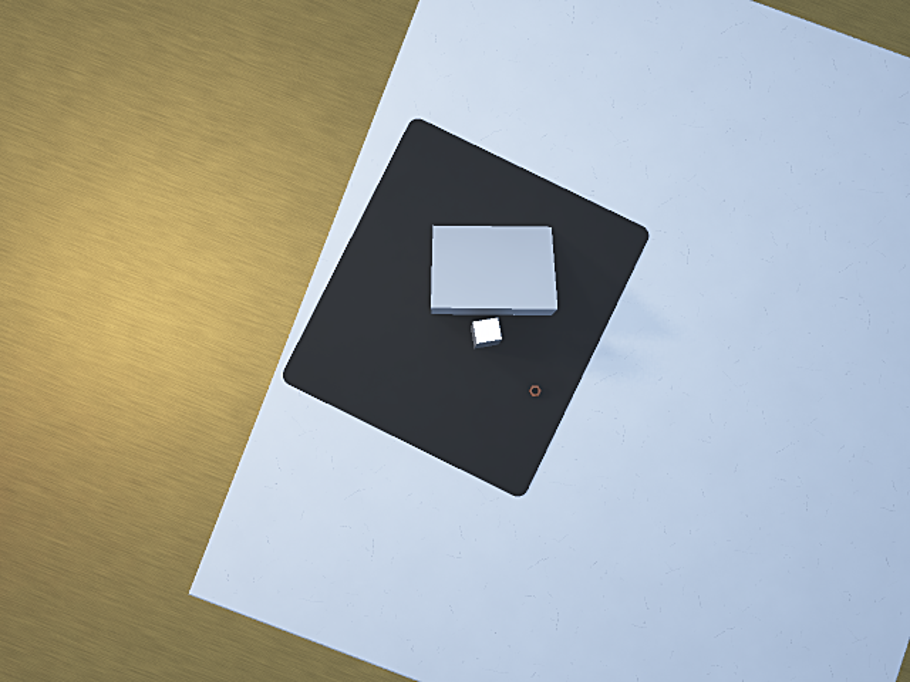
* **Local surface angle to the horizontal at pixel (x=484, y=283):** 32 degrees
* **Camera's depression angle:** 86 degrees
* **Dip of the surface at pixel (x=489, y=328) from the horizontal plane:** 0 degrees
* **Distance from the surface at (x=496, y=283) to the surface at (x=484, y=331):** 73 millimetres
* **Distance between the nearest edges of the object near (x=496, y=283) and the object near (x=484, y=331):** 12 millimetres
